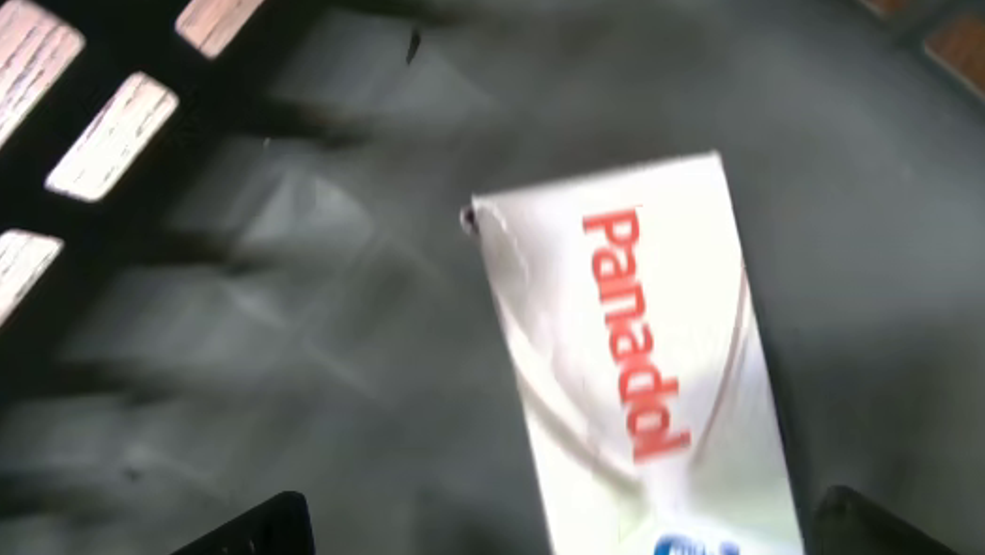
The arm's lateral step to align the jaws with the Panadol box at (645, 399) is 1.9 centimeters to the right.
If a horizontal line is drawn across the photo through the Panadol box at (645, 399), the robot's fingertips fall below it.
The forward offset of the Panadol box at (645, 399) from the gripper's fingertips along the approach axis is 4.3 centimeters.
